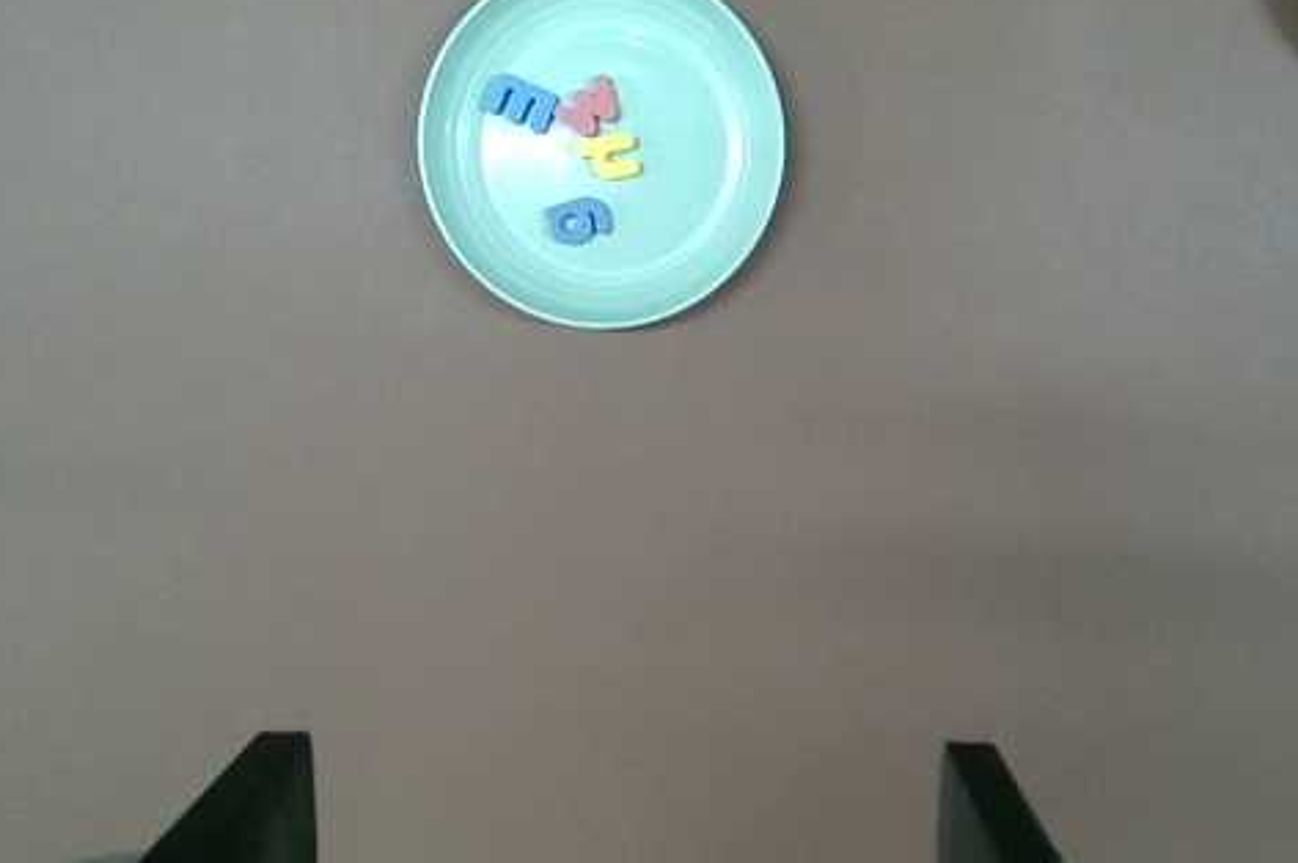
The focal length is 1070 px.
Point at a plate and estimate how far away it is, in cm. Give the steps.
Position in the image: (598, 116)
Opposite edges: (419, 142), (782, 142)
Apparent size = 782 - 419 = 363 px
True size ≈ 19.8 cm
Depth = focal length * true size / apparent size = 1070 * 19.8 / 363 = 58.4 cm
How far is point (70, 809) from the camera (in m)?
0.656
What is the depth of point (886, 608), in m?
0.641
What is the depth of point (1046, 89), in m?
0.601
